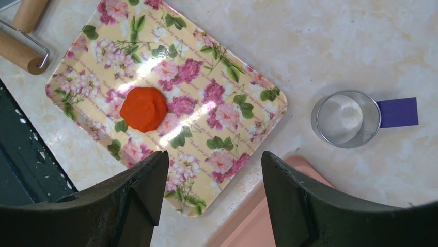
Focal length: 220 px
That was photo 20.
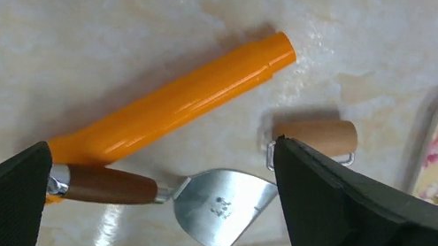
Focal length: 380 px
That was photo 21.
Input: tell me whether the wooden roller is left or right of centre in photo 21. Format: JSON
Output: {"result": "right"}
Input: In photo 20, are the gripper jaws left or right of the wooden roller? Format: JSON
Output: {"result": "right"}
